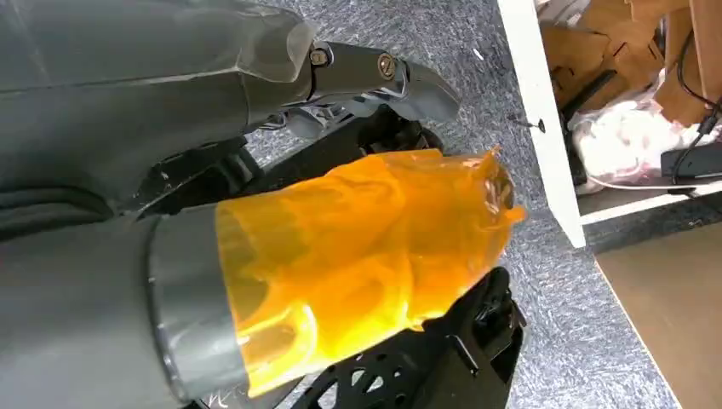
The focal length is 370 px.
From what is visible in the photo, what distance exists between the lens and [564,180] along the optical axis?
468mm

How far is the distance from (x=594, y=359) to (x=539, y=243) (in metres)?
0.278

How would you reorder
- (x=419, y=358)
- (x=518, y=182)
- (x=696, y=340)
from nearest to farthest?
(x=419, y=358) → (x=696, y=340) → (x=518, y=182)

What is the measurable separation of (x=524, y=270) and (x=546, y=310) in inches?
3.81

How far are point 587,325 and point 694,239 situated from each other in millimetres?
227

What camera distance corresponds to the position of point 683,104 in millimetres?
420

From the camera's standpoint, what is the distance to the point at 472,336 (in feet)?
0.878

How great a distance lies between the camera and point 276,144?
0.671 metres

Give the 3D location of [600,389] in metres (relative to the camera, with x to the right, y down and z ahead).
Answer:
(0.480, 0.366, 0.730)

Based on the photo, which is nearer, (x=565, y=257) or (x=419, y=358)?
(x=419, y=358)

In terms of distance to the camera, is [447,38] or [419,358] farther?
[447,38]

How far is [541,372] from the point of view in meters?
0.744

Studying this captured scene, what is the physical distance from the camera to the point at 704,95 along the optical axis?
41.7cm

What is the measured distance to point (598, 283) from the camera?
640 mm

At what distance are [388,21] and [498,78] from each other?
181mm

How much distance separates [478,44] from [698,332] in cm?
45.8

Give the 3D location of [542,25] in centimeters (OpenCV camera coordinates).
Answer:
(24.0, -23.7, 48.2)

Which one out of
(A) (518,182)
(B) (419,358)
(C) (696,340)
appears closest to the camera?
(B) (419,358)

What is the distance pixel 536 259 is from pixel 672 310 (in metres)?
0.202

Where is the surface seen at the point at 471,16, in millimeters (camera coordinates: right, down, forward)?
(155, -265, 513)

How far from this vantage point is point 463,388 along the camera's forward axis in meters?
0.243

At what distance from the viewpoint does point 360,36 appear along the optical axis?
557mm
